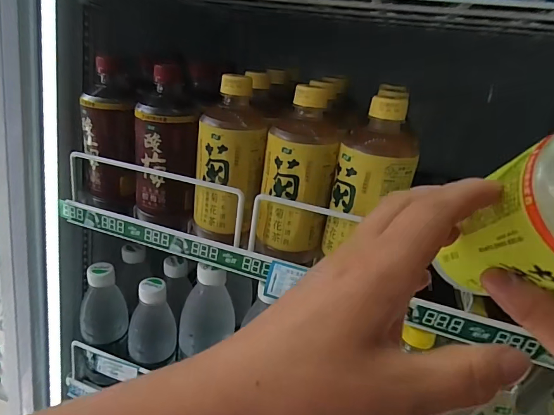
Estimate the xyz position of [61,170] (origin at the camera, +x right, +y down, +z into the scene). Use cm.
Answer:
(-24.9, -4.3, 42.7)

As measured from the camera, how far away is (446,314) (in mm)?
345

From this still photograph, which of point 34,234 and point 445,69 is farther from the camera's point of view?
point 445,69

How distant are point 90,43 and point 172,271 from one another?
299 mm

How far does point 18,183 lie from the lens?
39.7 centimetres

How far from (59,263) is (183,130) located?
241 mm

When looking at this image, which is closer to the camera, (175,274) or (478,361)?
(478,361)

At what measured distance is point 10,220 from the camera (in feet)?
1.330

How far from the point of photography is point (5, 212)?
409mm

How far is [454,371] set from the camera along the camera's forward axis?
0.143m

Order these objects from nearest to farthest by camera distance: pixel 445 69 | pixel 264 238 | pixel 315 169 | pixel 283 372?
pixel 283 372
pixel 315 169
pixel 264 238
pixel 445 69

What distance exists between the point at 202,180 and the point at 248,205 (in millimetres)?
53

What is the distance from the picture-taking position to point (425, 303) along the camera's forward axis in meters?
0.348

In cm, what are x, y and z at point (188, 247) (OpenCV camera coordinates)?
(-9.3, 4.2, 39.8)

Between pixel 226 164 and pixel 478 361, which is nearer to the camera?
pixel 478 361

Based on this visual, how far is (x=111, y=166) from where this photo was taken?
413 millimetres

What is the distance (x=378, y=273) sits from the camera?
5.93 inches

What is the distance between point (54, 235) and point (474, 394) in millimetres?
447

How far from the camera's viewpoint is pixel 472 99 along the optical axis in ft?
2.747

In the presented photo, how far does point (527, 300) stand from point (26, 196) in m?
0.448

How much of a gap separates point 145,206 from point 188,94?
0.131 meters

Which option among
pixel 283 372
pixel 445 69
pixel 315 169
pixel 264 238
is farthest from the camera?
pixel 445 69

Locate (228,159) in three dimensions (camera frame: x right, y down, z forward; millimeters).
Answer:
(-47, -46, 366)
